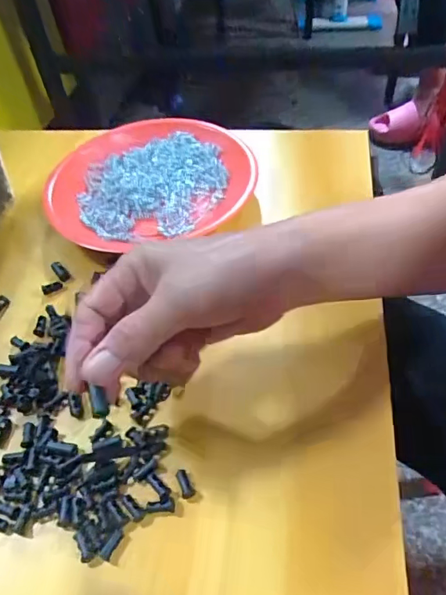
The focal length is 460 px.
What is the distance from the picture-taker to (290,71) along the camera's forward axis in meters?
2.017

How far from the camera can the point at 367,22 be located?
6.021ft

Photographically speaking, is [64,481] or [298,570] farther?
[64,481]

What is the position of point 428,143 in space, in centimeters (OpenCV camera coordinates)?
(55.3, -41.2, 124.0)

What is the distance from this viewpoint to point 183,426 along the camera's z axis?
0.984ft

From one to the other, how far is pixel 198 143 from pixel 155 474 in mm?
319

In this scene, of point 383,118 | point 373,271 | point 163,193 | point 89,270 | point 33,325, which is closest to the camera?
point 373,271

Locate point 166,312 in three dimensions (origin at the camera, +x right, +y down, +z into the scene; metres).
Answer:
(-0.029, 0.008, 0.240)

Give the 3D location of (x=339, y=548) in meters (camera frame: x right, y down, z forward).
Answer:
(0.066, 0.142, 0.261)

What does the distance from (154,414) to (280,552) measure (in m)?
0.114

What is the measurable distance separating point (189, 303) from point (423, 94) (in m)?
1.394

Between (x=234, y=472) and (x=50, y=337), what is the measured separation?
172mm

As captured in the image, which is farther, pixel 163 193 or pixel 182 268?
pixel 163 193

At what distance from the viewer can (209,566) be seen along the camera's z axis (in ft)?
0.828

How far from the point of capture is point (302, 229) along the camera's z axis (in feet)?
0.863

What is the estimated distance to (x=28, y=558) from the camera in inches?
10.32

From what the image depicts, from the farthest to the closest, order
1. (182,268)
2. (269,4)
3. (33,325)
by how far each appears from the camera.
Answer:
(269,4)
(33,325)
(182,268)

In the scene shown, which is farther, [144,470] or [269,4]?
[269,4]

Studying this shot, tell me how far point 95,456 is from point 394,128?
1.350 m

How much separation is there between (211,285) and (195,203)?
0.205m

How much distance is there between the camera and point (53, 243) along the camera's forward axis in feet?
1.325

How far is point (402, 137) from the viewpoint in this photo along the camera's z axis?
4.484 ft

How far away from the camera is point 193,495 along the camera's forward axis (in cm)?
27.3
